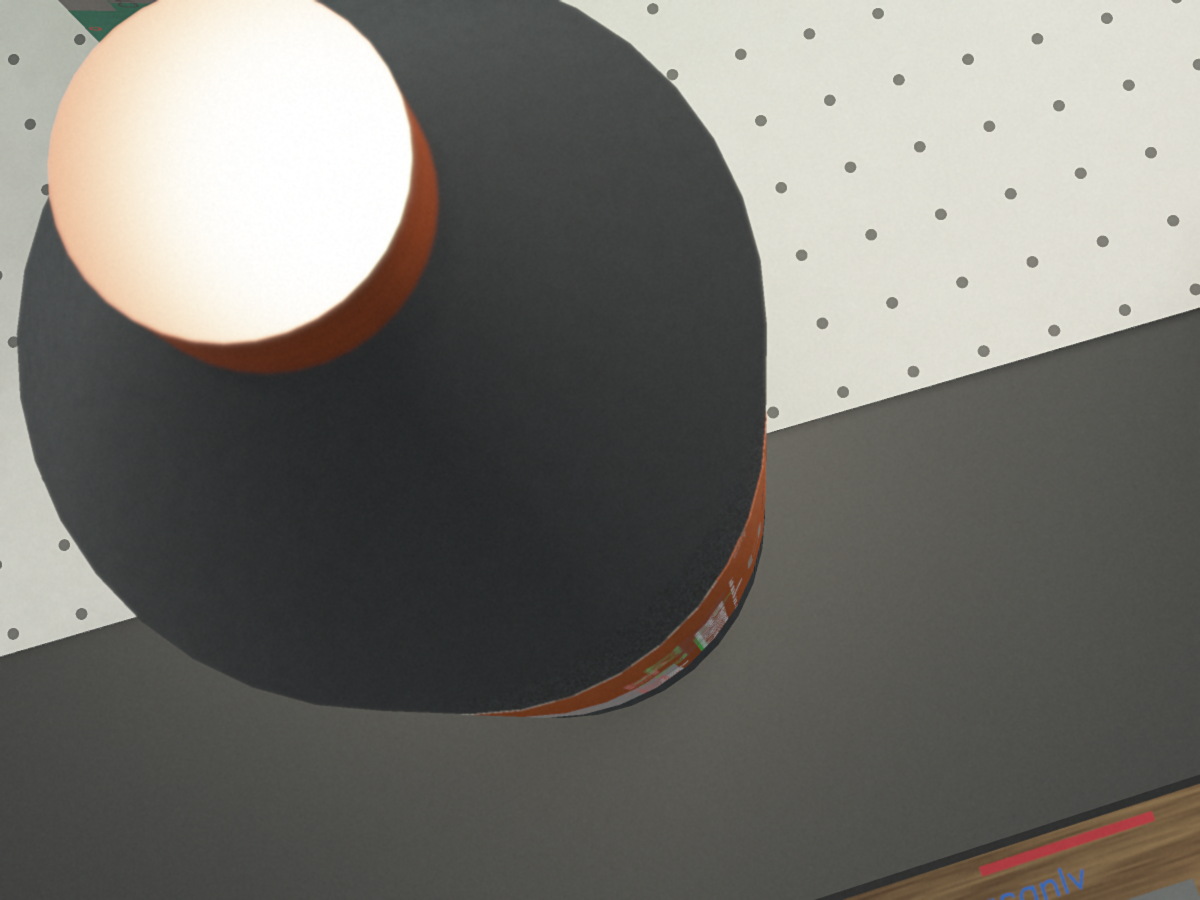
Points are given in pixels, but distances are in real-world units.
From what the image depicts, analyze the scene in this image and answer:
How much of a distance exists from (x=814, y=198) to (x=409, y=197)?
0.32m

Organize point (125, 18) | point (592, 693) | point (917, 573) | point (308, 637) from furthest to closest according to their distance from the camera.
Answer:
point (917, 573) > point (125, 18) > point (592, 693) > point (308, 637)

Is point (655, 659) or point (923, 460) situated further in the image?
point (923, 460)

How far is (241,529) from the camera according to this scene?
228 millimetres

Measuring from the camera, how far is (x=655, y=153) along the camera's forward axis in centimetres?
24.6

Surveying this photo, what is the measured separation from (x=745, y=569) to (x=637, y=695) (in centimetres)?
4.8

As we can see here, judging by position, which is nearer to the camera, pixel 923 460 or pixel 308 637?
pixel 308 637

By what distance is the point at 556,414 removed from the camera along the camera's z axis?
22.6cm

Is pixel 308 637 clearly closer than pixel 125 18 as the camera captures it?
Yes

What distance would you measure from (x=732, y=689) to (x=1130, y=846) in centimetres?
88.7

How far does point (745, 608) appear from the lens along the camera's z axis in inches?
19.19

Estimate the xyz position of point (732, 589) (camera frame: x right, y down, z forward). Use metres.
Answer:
(0.023, 0.024, 0.389)

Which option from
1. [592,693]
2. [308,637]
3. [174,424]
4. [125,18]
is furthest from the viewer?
[125,18]

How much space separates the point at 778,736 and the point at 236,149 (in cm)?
32.0

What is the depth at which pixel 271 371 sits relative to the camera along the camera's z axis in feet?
0.64

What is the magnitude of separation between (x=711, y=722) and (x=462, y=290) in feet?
0.95

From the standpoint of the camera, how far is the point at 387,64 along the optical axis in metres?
0.22

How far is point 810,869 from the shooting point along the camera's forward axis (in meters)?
0.48

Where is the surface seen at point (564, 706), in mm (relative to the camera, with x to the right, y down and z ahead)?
(-6, 42, 366)

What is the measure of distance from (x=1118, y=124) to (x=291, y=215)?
344 millimetres

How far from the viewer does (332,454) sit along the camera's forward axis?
0.702ft

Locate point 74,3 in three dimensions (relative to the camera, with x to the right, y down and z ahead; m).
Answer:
(-0.096, -0.082, 0.411)

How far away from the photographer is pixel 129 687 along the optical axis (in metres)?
0.49
